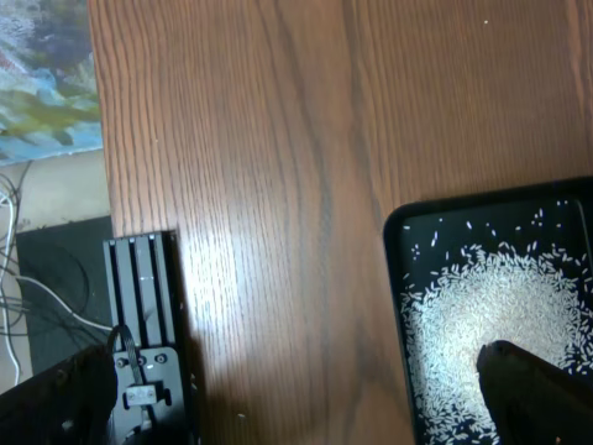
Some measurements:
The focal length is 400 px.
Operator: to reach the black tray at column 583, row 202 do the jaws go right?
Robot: Yep.
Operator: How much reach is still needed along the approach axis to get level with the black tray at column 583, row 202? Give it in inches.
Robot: 9.4
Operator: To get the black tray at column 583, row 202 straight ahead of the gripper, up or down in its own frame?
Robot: down
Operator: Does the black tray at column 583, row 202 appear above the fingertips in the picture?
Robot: Yep.
